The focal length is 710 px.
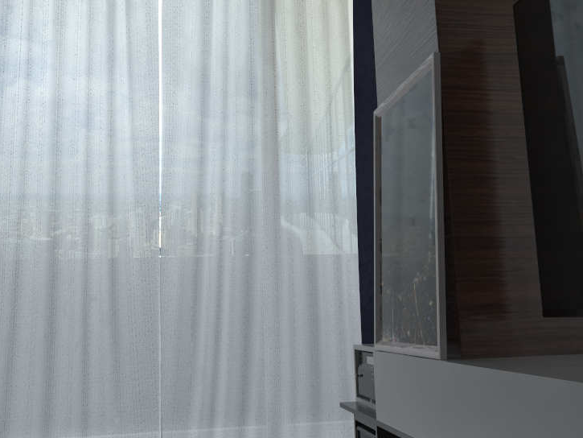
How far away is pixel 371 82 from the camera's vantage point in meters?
3.41

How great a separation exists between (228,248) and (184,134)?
56 centimetres

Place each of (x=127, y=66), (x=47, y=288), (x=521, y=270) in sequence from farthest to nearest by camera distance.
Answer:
(x=127, y=66)
(x=47, y=288)
(x=521, y=270)

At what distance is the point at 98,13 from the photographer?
128 inches

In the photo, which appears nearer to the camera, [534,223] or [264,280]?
[534,223]

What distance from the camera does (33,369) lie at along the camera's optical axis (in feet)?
9.92

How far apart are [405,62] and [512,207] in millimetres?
509

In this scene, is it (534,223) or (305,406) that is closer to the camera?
(534,223)

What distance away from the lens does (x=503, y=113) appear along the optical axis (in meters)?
1.67

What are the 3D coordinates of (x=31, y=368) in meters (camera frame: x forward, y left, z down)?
(3.03, 1.09, 0.62)

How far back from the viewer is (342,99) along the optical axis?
3.41m

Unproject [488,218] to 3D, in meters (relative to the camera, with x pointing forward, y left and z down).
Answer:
(1.62, -0.45, 0.00)

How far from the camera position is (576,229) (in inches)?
54.4

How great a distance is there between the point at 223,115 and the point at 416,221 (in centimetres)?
170

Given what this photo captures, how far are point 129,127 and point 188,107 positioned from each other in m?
0.30

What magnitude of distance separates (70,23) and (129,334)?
1433 mm

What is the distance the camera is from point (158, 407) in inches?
121

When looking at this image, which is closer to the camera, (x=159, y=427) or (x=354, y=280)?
(x=159, y=427)

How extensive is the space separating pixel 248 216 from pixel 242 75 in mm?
686

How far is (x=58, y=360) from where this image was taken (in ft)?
9.85

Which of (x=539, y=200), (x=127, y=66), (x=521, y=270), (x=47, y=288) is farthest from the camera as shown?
(x=127, y=66)

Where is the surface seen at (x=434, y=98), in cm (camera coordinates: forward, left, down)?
(163, -33, -28)

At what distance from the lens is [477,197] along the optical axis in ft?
5.33
